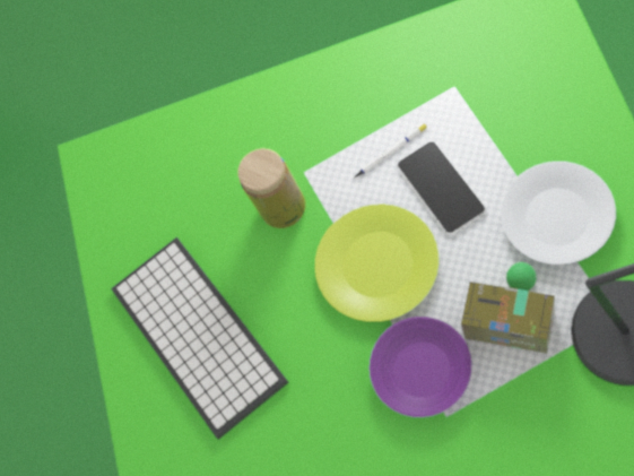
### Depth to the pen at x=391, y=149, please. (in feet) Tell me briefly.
5.0 feet.

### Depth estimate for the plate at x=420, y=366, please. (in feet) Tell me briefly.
4.6 feet, roughly.

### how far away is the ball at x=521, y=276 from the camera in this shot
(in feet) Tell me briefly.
It's about 4.5 feet away.

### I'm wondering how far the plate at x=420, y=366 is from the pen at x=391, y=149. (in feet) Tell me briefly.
About 1.1 feet.

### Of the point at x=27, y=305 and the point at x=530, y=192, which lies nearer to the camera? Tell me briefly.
Going with the point at x=530, y=192.

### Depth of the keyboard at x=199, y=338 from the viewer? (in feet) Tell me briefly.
Looks like 4.9 feet.

